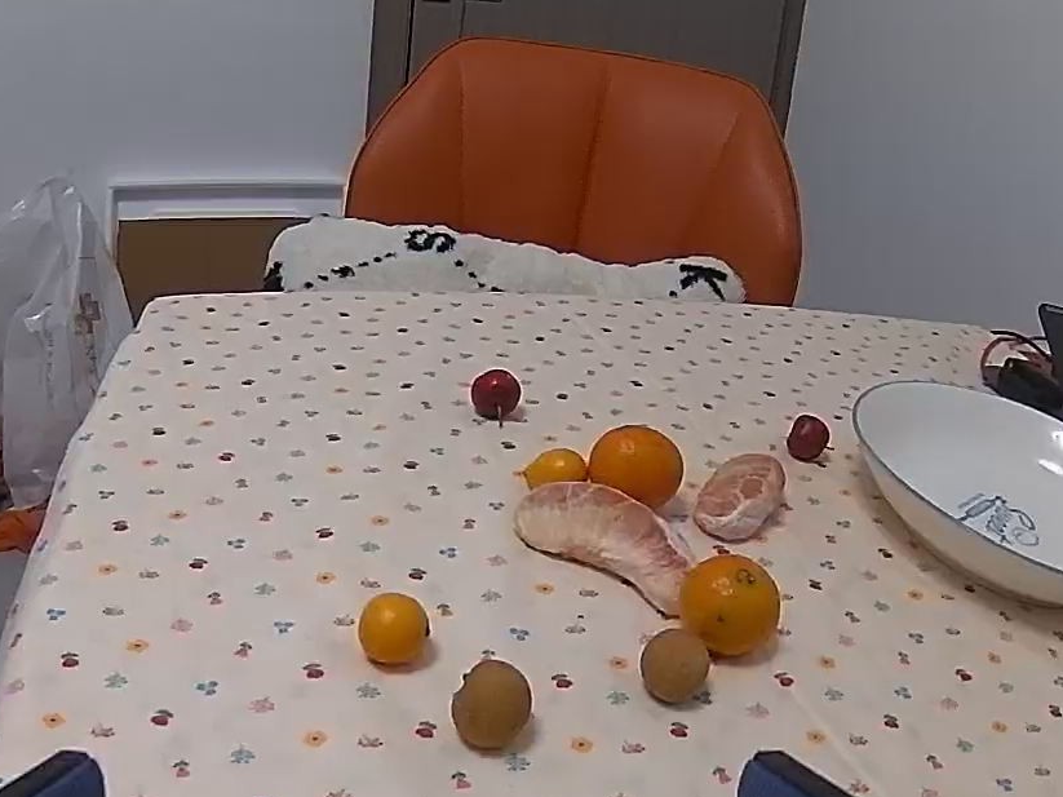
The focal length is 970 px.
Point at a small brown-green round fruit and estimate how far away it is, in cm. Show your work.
Position in the image: (491, 708)
Edges: (460, 736), (521, 675)
Span in the image = sqrt((521 - 460)^2 + (736 - 675)^2) = 86 px
Actual span ≈ 2.8 cm
Distance from the camera = focal length * actual span / span in the image = 970 * 2.8 / 86 = 31.6 cm
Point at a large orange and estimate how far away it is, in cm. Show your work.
Position in the image: (634, 457)
Edges: (595, 443), (680, 481)
Span in the image = sqrt((680 - 595)^2 + (481 - 443)^2) = 93 px
Actual span ≈ 4.3 cm
Distance from the camera = focal length * actual span / span in the image = 970 * 4.3 / 93 = 44.8 cm
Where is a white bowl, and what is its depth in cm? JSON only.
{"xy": [1008, 492], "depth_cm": 48.6}
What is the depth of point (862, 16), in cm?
151.9
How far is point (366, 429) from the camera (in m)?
0.495
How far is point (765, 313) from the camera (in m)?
0.713
